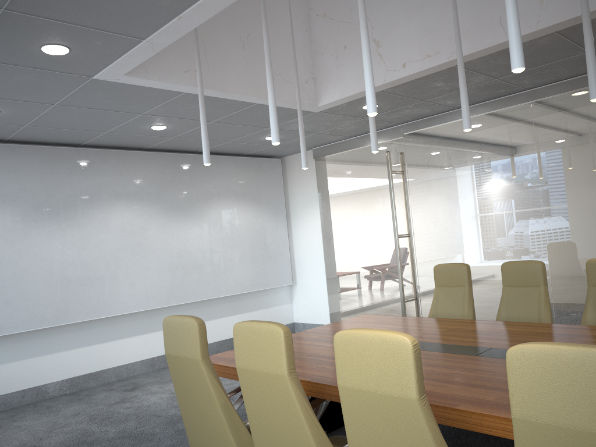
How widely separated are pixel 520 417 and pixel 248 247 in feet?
25.6

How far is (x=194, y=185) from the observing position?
871cm

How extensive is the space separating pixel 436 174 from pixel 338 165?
199cm

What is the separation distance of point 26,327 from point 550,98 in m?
7.40

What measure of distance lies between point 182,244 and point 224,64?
3693mm

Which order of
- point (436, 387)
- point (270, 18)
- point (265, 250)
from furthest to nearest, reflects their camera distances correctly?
point (265, 250) > point (270, 18) > point (436, 387)

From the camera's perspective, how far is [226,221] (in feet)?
29.9

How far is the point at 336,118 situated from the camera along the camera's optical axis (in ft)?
24.2

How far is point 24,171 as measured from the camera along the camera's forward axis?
22.6 ft

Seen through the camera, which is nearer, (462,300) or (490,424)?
(490,424)

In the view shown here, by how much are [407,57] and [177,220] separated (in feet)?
15.0

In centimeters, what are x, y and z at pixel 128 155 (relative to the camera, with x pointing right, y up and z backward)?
(-261, 104, -794)

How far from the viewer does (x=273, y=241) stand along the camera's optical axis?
32.2 feet

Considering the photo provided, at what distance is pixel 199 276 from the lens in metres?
8.63

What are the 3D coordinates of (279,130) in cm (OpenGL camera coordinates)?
(-28, 141, -782)

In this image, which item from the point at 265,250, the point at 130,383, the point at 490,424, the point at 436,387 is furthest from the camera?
the point at 265,250

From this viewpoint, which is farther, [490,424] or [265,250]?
[265,250]

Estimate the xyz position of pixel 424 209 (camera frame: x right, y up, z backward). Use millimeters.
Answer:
(1956, 221, -8012)

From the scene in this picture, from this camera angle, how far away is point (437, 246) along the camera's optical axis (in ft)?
25.8

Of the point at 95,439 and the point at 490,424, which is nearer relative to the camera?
the point at 490,424

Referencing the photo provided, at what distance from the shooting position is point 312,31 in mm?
6582

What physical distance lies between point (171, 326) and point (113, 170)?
497 centimetres

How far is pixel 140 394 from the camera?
6773mm
